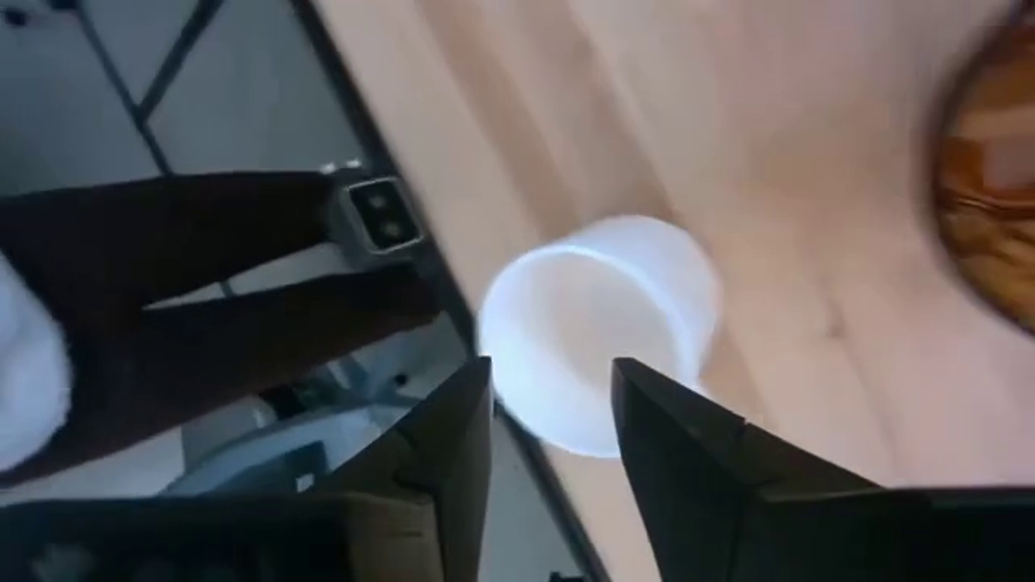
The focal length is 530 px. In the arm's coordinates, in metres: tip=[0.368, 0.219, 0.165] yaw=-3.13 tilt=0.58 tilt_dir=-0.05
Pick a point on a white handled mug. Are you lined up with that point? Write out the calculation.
White handled mug: at (602, 298)
Spot straight below the gripper: (738, 232)
Gap right in the picture ≈ -0.054 m
Gap up in the picture ≈ -0.035 m
Picture right, in the arm's axes = (cos(yaw), sin(yaw)) = (cos(-3.13), sin(-3.13)) = (-1.000, -0.012)
Picture up, in the arm's axes = (-sin(yaw), cos(yaw)) = (0.012, -1.000)
Move = gap right × picture right + gap up × picture up = -0.054 × (-1.000, -0.012) + (-0.035) × (0.012, -1.000) = (0.054, 0.036) m
New position = tip + move = (0.368, 0.219) + (0.054, 0.036) = (0.422, 0.255) m
Distance to move = √(0.054² + 0.036²) = 0.065 m
Lined up (within 0.02 m)? 0.065 ≥ 0.02, so no
